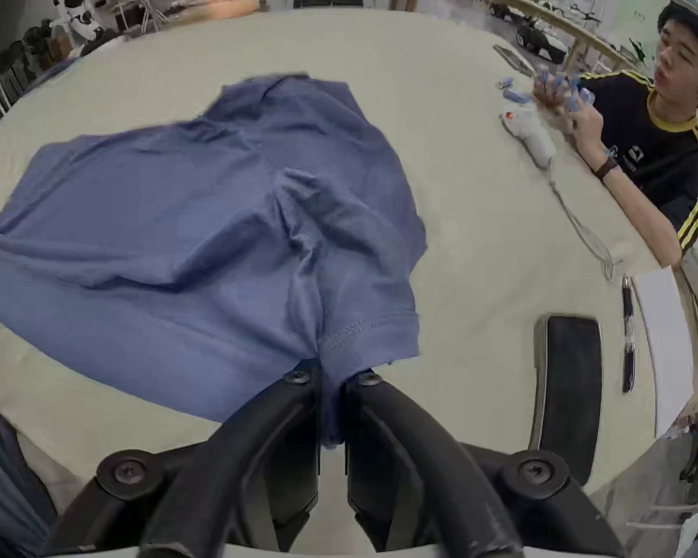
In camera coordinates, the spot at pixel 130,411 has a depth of 16.1 cm.
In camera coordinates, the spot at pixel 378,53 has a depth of 41.5 cm.
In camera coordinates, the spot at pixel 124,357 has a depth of 14.9 cm.
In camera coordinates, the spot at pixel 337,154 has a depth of 26.3 cm.
